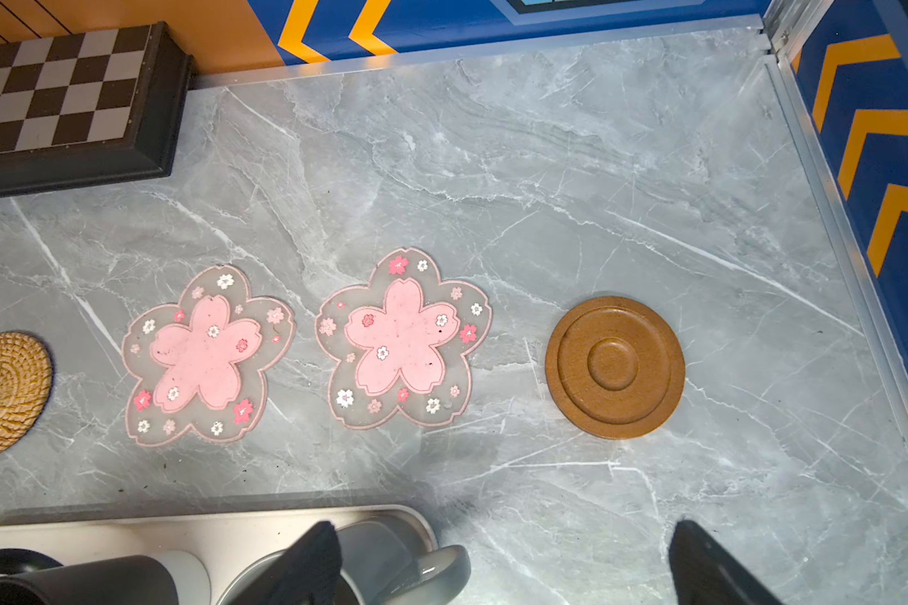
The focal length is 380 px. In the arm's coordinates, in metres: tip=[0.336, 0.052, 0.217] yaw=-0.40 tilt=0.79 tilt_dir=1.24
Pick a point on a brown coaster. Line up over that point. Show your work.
Brown coaster: pixel (615, 357)
Spot straight below the gripper: (518, 484)
Error right in the picture ≈ 0.081 m
Error up in the picture ≈ 0.091 m
Picture right, in the arm's axes = (cos(yaw), sin(yaw)) = (cos(-0.40), sin(-0.40)) = (0.921, -0.389)
Picture up, in the arm's axes = (-sin(yaw), cos(yaw)) = (0.389, 0.921)
Move = error right × picture right + error up × picture up = 0.081 × (0.921, -0.389) + 0.091 × (0.389, 0.921) = (0.110, 0.052) m
Goal = tip + move = (0.336, 0.052) + (0.110, 0.052) = (0.446, 0.104) m
Distance to move = √(0.110² + 0.052²) = 0.122 m
Lined up before moving (within 0.02 m)? 0.122 ≥ 0.02, so no
